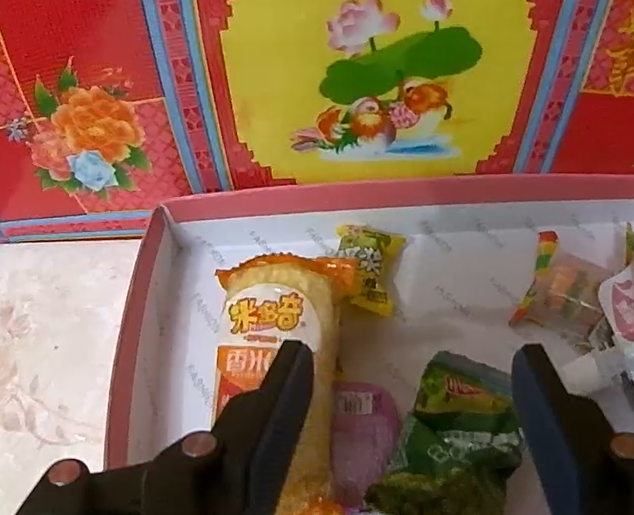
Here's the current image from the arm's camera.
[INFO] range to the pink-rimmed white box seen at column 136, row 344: 6.9 inches
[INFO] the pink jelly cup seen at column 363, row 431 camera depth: 6.0 inches
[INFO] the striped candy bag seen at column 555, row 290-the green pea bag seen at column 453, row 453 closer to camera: the green pea bag
